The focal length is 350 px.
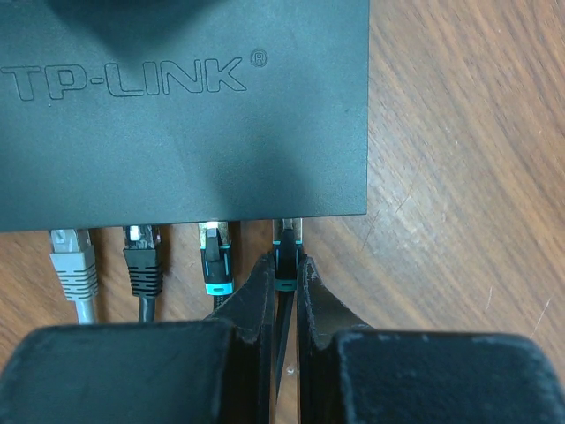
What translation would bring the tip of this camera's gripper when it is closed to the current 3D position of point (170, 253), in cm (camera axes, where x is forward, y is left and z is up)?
(0.3, 5.1, 0.2)

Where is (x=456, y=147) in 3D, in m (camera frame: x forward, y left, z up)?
(0.145, -0.070, 0.030)

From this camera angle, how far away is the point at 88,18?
0.11 meters

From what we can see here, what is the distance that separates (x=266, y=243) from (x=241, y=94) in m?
0.07

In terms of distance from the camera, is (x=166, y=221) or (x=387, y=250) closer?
(x=166, y=221)

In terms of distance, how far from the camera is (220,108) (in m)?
0.11

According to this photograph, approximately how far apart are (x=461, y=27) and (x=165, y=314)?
173mm

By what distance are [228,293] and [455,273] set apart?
104mm

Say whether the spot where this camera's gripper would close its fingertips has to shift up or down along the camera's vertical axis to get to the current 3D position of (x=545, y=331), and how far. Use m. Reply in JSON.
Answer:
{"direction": "down", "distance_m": 0.039}

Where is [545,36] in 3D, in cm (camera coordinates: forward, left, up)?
(13.5, -10.0, 7.1)

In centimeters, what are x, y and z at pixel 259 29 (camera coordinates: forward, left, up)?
(10.9, 0.9, 5.9)

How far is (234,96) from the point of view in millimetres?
113

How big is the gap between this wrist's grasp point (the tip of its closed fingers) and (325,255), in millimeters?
19

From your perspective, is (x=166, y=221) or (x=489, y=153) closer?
(x=166, y=221)

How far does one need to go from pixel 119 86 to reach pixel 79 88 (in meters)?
0.01

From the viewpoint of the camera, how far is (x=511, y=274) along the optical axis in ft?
0.53

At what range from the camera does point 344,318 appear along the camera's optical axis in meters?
0.08

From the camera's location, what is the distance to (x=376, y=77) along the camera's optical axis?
0.14 metres

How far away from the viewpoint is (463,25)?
132 mm

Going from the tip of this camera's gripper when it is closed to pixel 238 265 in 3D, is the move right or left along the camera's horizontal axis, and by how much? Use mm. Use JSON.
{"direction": "left", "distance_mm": 21}

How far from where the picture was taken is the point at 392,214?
152 millimetres

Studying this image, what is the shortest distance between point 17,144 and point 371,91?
0.13m

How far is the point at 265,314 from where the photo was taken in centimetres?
8.5

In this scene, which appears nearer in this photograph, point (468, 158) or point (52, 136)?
point (52, 136)

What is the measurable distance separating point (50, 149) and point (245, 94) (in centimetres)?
6.8
